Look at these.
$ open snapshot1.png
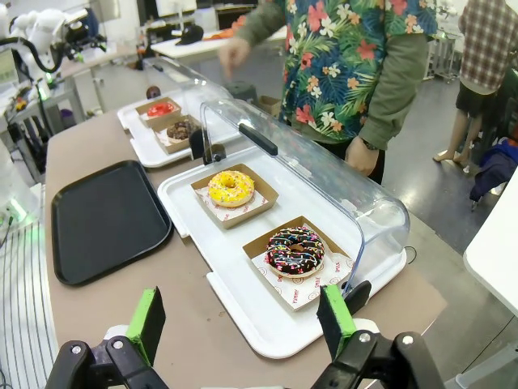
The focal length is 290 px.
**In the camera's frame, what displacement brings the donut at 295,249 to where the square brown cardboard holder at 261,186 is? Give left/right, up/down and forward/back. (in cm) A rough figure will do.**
5 centimetres left, then 11 centimetres up, then 15 centimetres forward.

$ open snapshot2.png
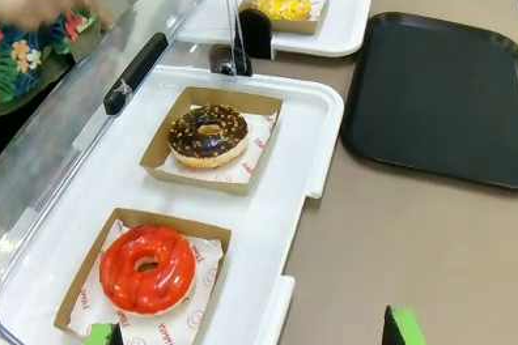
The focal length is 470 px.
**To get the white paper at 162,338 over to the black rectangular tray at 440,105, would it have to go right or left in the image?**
Right.

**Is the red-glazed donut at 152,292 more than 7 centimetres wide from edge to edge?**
Yes.

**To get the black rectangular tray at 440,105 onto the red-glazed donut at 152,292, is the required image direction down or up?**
Down.

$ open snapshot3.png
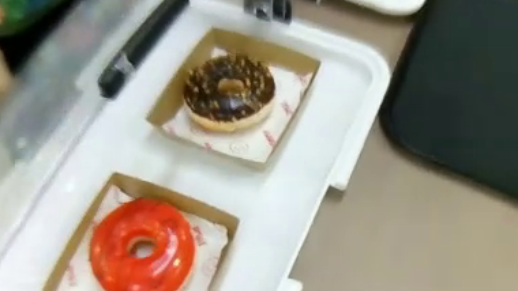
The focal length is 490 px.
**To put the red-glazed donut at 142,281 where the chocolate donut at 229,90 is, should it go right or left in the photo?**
Right.

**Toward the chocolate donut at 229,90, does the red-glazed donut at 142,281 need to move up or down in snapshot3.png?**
Up.

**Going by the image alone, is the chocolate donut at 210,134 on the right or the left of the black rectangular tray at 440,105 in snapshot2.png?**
Left.

